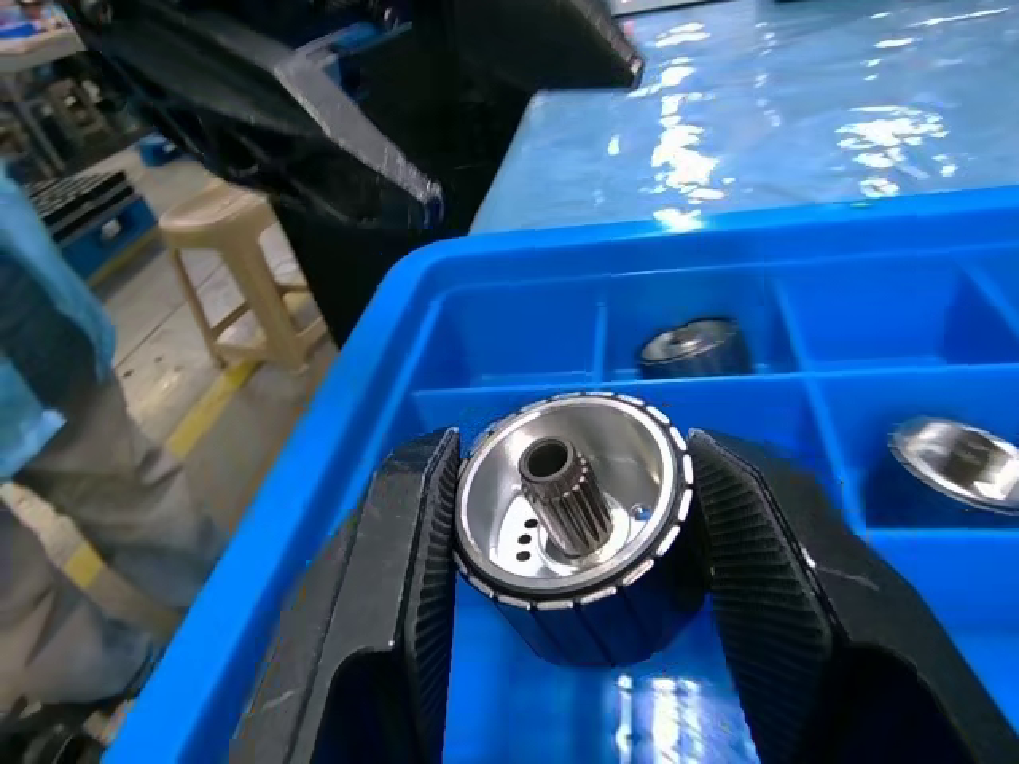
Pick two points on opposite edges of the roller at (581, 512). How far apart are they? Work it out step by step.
True size ≈ 4.1 cm
Opposite edges: (581, 393), (581, 664)
Apparent size = 664 − 393 = 271 px
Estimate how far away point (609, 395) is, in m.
0.102
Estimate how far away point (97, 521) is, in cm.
83.8
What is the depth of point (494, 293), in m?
0.206
